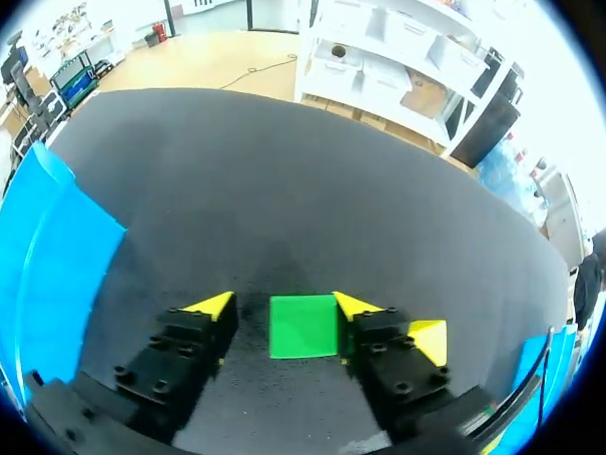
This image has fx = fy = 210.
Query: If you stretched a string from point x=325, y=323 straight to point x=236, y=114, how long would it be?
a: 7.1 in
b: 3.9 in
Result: a
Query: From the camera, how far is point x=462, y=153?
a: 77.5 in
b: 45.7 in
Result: b
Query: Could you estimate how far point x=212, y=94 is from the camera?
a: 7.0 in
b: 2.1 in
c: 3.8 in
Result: a
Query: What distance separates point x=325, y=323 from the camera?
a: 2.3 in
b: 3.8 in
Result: b
